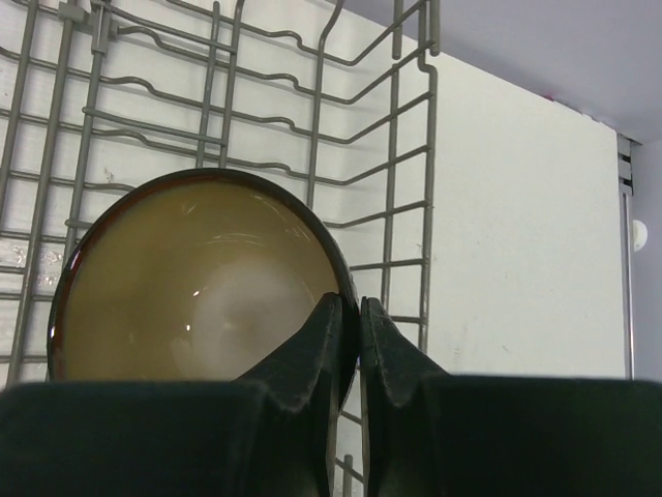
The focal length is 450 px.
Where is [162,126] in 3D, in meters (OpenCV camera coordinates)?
(-0.091, -0.066, 0.250)

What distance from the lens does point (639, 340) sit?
0.499 m

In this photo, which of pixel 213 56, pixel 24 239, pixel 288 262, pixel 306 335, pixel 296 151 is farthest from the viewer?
pixel 296 151

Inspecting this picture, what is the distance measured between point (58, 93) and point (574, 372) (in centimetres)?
45.0

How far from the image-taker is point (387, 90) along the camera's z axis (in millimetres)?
332

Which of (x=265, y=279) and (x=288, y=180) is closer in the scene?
(x=265, y=279)

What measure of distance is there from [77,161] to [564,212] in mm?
402

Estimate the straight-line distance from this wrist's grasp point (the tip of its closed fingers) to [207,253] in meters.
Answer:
0.063

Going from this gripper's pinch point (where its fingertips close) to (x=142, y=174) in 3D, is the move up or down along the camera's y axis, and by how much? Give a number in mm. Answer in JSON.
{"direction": "up", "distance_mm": 58}

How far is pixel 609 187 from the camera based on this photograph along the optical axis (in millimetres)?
462

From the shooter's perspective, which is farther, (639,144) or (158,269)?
(639,144)

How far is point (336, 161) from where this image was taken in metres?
0.305

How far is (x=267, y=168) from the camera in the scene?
0.281 m

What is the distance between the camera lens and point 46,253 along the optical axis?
0.226 metres

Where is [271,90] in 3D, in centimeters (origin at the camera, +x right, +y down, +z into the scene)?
(-3.7, -10.1, 28.8)

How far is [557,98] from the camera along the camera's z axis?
1.434 feet

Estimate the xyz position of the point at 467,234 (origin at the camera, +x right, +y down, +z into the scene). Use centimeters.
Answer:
(11.1, -1.1, 35.9)

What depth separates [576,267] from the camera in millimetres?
423

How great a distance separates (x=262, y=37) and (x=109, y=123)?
0.361 feet

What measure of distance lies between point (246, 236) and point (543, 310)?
0.321m

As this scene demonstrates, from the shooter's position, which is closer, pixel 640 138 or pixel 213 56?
pixel 213 56

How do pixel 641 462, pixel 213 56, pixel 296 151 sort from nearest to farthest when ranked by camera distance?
pixel 641 462 < pixel 213 56 < pixel 296 151

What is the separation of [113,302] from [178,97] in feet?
0.444

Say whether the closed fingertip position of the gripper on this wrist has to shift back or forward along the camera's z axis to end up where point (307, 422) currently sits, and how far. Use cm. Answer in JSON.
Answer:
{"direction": "back", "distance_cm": 9.2}

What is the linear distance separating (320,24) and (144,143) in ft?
0.484

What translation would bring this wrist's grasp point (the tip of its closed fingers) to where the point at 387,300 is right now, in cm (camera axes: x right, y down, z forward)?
(2.6, 1.2, 10.5)

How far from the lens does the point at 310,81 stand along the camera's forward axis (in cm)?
30.2
